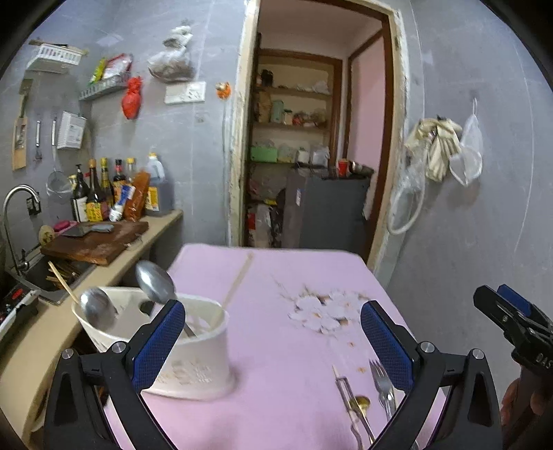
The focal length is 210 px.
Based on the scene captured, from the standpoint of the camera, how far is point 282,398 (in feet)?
0.71

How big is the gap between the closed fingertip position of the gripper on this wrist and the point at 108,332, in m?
0.18

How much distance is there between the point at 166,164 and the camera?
0.76 metres

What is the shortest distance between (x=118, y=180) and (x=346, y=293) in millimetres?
951

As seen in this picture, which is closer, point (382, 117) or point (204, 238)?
point (204, 238)

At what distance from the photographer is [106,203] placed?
0.67m

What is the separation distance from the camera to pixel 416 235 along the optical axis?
2.714 feet

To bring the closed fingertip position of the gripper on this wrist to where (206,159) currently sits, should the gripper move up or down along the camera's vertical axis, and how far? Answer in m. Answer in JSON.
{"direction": "up", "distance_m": 0.356}

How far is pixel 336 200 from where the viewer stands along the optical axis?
4.081ft

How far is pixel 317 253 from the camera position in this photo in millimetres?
572

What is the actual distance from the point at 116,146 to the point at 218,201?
571mm

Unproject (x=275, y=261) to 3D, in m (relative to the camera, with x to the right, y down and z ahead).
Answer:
(0.006, 0.051, 0.525)

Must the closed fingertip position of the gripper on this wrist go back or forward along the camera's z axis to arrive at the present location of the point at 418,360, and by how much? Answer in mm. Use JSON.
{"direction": "back", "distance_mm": 75}

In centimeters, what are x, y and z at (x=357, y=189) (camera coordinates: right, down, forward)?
(53.1, -32.3, 123.6)

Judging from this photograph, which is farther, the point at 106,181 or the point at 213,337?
the point at 106,181

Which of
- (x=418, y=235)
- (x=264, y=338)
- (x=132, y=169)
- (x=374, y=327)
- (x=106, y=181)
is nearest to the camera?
(x=374, y=327)

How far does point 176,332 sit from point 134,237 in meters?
0.58

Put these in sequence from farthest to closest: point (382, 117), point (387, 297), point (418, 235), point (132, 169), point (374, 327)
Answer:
point (382, 117) → point (418, 235) → point (132, 169) → point (387, 297) → point (374, 327)

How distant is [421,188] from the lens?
2.295ft

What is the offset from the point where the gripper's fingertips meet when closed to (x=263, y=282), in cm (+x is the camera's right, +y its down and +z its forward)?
(-2.2, 5.5, 32.1)

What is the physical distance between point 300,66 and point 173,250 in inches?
83.07

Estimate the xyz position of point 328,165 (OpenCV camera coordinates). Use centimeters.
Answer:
(54.2, -73.3, 194.3)

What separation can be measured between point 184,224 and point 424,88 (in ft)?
4.31

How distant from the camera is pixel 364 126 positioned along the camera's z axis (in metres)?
1.38

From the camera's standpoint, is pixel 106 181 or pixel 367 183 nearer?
pixel 106 181

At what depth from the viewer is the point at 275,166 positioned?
6.617ft

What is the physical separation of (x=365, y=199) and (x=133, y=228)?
4.180 ft
